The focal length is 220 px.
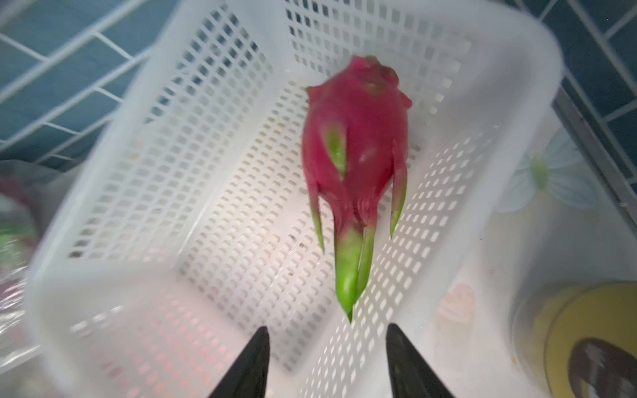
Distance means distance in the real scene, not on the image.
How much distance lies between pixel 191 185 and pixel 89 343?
0.149 m

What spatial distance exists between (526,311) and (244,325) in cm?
27.3

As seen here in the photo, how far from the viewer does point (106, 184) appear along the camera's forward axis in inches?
7.49

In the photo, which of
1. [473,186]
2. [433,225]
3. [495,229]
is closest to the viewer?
[473,186]

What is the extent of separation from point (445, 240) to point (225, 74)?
0.240 metres

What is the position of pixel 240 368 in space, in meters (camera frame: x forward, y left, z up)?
(0.067, 0.025, -0.045)

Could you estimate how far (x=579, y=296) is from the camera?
15.9 cm

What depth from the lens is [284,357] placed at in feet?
0.761

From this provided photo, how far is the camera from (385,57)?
20.3 centimetres

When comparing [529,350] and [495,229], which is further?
[495,229]

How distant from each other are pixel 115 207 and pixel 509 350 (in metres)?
0.373

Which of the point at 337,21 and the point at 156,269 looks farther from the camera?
the point at 156,269

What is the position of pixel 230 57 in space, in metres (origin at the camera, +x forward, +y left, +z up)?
(0.219, 0.089, 0.136)

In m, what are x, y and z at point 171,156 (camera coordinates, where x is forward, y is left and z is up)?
(0.223, 0.150, 0.046)

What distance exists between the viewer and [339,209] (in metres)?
0.156

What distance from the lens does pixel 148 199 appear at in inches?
8.64

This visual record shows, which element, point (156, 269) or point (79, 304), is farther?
point (156, 269)

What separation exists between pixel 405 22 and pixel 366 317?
21.6 centimetres

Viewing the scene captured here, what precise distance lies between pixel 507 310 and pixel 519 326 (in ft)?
0.043

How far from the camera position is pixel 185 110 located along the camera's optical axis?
0.212 m

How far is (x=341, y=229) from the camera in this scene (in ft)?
0.510

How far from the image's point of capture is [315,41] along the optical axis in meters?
0.226

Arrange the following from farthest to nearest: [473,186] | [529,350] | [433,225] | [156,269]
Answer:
[156,269] → [529,350] → [433,225] → [473,186]
